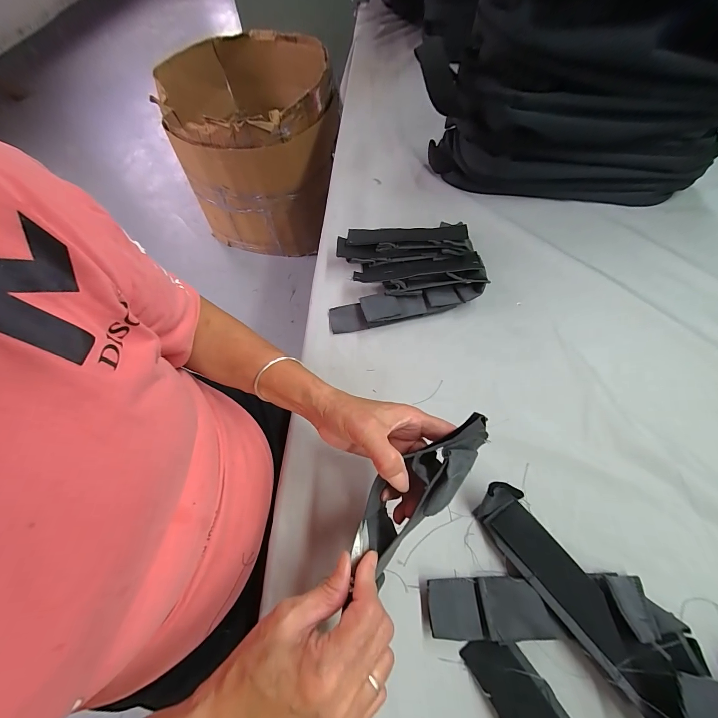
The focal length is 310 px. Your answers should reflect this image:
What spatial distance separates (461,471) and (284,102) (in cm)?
204.6

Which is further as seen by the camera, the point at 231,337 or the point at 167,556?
the point at 231,337

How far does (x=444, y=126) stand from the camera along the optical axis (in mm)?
634

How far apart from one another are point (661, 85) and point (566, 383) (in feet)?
1.47

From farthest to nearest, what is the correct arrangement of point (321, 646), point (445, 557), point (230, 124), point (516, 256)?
point (230, 124) → point (516, 256) → point (445, 557) → point (321, 646)

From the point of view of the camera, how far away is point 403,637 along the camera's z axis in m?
0.29

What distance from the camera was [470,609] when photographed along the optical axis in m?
0.29

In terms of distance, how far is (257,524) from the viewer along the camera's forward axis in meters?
0.34

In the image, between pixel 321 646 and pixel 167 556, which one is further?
pixel 167 556

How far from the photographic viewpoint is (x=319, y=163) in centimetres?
129.0

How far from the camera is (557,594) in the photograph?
276mm

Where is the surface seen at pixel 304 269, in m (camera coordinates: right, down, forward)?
(-0.280, -0.456, 1.568)

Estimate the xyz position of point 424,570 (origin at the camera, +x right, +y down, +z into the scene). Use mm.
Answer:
(66, 213, 309)

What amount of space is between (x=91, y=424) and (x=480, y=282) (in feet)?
1.48

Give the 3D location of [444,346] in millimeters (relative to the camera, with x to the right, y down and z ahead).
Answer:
(120, -17, 433)

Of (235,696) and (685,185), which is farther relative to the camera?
(685,185)

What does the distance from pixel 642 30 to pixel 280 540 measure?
0.75 meters

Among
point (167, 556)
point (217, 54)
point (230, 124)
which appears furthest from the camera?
point (217, 54)

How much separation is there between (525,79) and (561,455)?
51.4 centimetres

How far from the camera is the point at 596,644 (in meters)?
0.26

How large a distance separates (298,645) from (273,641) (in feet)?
0.05

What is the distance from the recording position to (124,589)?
20.0cm

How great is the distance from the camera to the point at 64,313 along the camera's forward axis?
0.545 feet
